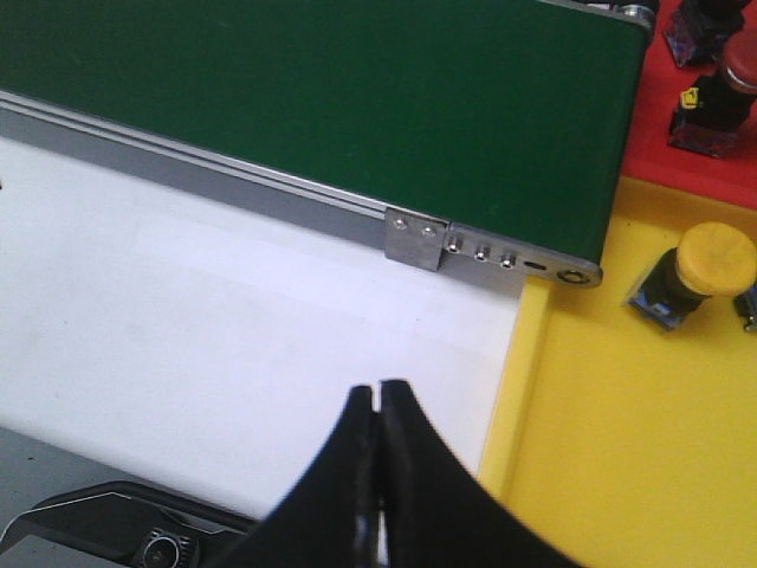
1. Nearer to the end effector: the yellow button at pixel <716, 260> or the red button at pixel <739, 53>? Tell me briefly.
The yellow button.
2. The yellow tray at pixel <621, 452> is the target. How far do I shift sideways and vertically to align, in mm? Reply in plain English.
131 millimetres to the right and 136 millimetres down to line up with the yellow tray at pixel <621, 452>.
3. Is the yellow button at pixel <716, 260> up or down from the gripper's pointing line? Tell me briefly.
Shift down.
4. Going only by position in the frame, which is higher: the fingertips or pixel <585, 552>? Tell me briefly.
The fingertips are higher in the frame.
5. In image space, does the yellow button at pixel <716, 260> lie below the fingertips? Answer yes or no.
No.
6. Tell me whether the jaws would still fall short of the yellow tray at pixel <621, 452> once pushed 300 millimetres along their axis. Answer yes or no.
no
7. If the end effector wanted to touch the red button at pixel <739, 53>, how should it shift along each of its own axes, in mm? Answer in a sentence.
Go 195 millimetres to the right, 69 millimetres up and 245 millimetres forward.
